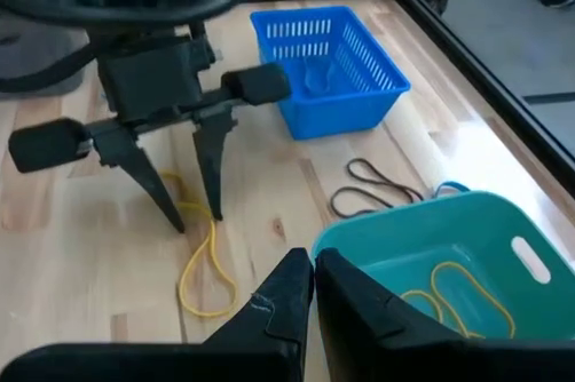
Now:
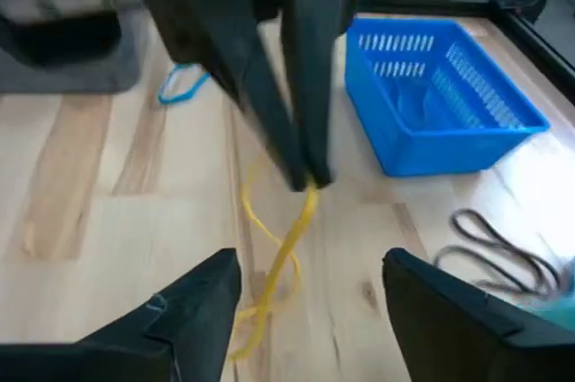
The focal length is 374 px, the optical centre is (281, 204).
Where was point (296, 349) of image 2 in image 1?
[222, 271]
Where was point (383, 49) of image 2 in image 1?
[289, 35]
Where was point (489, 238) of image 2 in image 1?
[375, 178]
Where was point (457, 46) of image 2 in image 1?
[350, 26]
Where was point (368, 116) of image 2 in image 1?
hidden
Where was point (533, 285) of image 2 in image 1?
[403, 206]
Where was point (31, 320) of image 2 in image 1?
[17, 274]
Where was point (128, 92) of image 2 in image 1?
[75, 92]
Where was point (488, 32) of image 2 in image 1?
[390, 9]
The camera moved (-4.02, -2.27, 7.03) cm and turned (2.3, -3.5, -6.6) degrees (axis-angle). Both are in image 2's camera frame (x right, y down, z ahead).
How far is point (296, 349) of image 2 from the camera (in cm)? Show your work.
Same point in image 1: (222, 271)
Lens distortion: small
Without the rotation = (222, 271) rotated by (-2.3, 3.5, 6.6) degrees = (237, 280)
Shift in y = 280 - 349 = -69 px
Pixels from centre = 280 - 204 = 76 px
Depth = (focal length * move down - pixels from centre * move ahead) / shift = (374 * (-2.27) - 76 * 7.03) / (-69) = (-848.98 - 534.28) / (-69) = -1383.26 / (-69) = 20.0 cm
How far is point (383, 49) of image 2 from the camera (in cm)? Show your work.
Same point in image 1: (289, 35)
Lens distortion: small
Without the rotation = (289, 35) rotated by (-2.3, 3.5, 6.6) degrees = (330, 55)
Shift in x = 330 - 383 = -53 px
Pixels from centre = 330 - 281 = 49 px
Depth = (focal length * move right - pixels from centre * move ahead) / shift = (374 * (-4.02) - 49 * 7.03) / (-53) = (-1503.48 - 344.47) / (-53) = -1847.95 / (-53) = 34.9 cm
